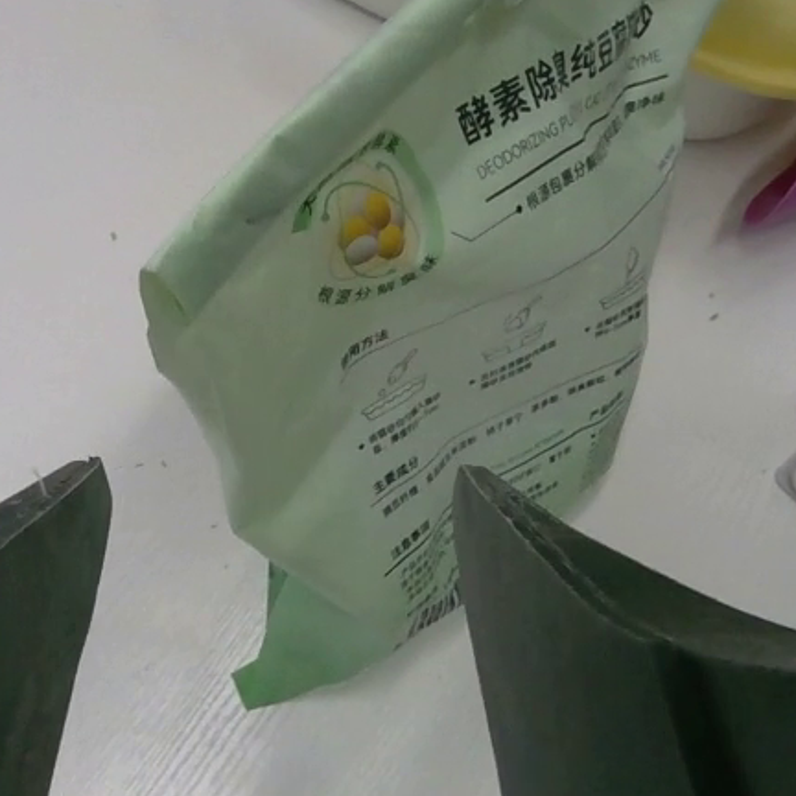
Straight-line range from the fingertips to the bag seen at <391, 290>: eight centimetres.
